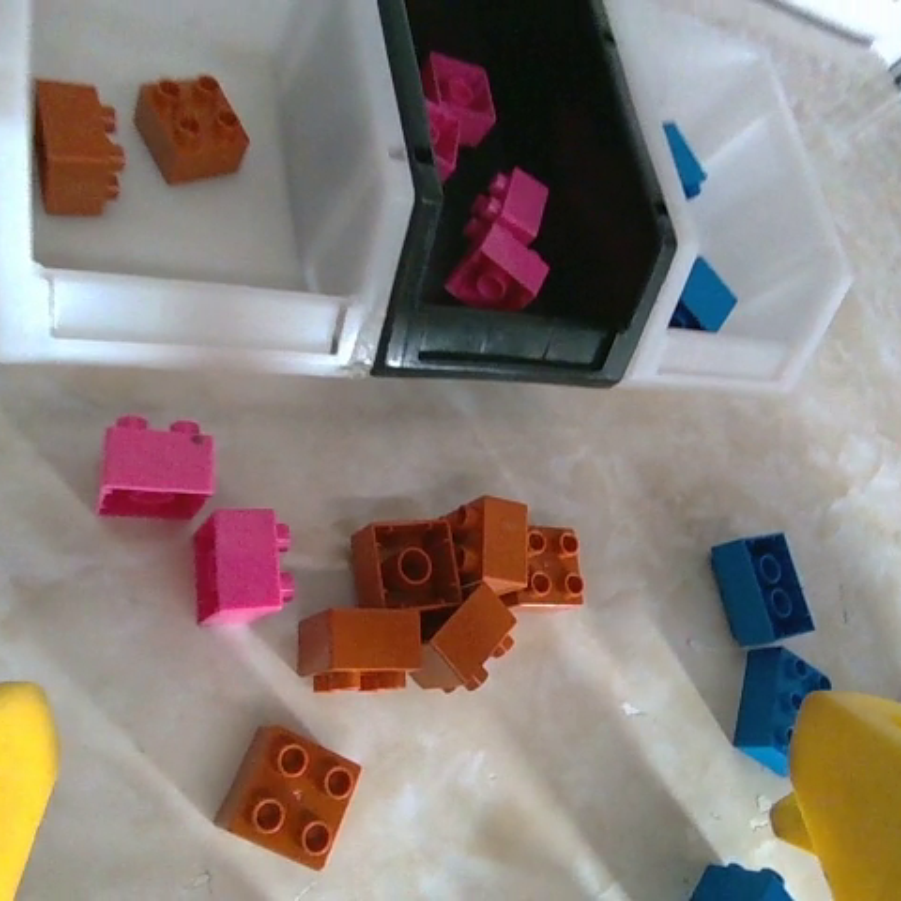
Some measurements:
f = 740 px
The way the black container at <549, 51> must go, vertically in the frame, to land at the white container at <261, 267> is down.
Considering only the image's vertical axis, the way the white container at <261, 267> lies from the pink lego at <156, 473> is up.
Side of the gripper the black container at <549, 51> is on (as seen in the image): right
Left/right direction to push the pink lego at <156, 473> to the black container at <549, 51>: right.
The translation of the white container at <261, 267> that puts it where the orange lego at <286, 802> is, in camera coordinates, is 2.4 cm to the right, 17.7 cm down and 7.9 cm back.
the orange lego at <286, 802> is the destination; in depth from the camera, the black container at <549, 51> goes closer
